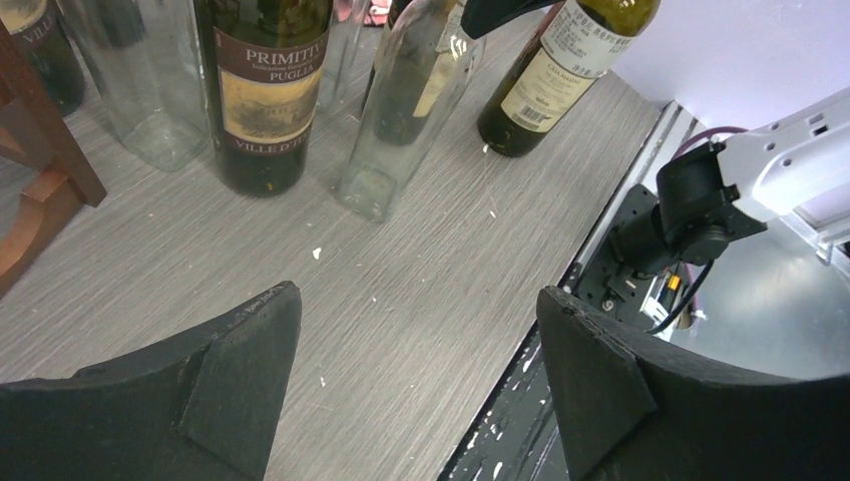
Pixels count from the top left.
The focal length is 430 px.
Of right or left, which half of the picture lacks the wine bottle near x=588, y=30?

left

If the robot pushed the wine bottle near x=588, y=30 sideways toward the labelled bottle near x=42, y=50, would it push to the left or right, as seen by the camera?

left

Say someone nudges the labelled bottle near x=42, y=50 straight toward the middle of the picture. Would it slide left or right?

right

